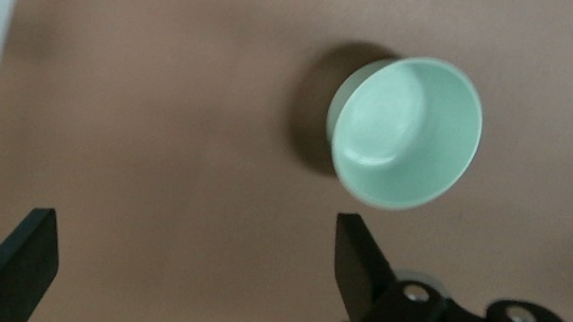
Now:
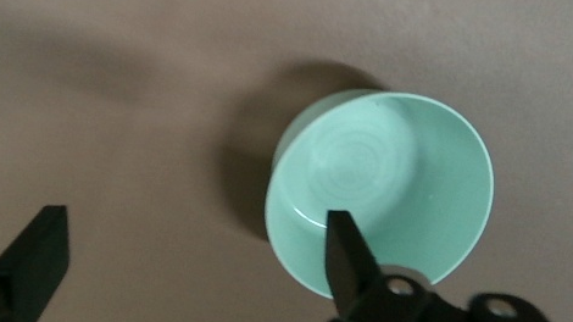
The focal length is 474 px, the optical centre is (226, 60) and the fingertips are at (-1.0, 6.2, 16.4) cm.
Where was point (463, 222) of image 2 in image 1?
[462, 147]
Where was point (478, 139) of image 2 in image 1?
[470, 88]
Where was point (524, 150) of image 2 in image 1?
[500, 96]
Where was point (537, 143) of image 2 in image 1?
[508, 90]
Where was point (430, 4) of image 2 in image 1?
out of view
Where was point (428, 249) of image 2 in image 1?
[437, 168]
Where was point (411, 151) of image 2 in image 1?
[422, 102]
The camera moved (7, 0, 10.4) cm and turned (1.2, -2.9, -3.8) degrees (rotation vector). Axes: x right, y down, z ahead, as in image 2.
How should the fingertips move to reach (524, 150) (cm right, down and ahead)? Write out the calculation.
Same point in image 1: (500, 96)
Lens distortion: small, but the shift is too small to rely on once the turn is undone
Depth by eye ≈ 29.5 cm
Right of the camera ≈ 18.8 cm
Down from the camera ≈ 5.7 cm
Offset = (right, down, depth) - fingertips = (18.8, 5.7, 29.5) - (-1.0, 6.2, 16.4) = (19.8, -0.5, 13.1) cm
Would the fingertips close on that exact spot? no
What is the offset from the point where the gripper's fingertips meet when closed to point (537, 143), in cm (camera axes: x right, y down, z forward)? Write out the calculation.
Same point in image 1: (508, 90)
Lens distortion: small
With the camera's turn undone = (508, 90) rotated by (-1.2, 2.9, 3.8) degrees = (539, 121)
Shift in y = 121 - 143 = -22 px
Pixels from centre = 121 - 60 = 61 px
Depth = (focal length × move down - pixels from centre × move ahead) / shift = (474 × 0 - 61 × 10.4) / (-22) = (0 - 634.4) / (-22) = -634.4 / (-22) = 28.8 cm
Right of the camera ≈ 19.1 cm
Down from the camera ≈ 5.1 cm
Offset = (right, down, depth) - fingertips = (19.1, 5.1, 28.8) - (-1.0, 6.2, 16.4) = (20.1, -1.1, 12.4) cm
Would the fingertips close on that exact spot? no
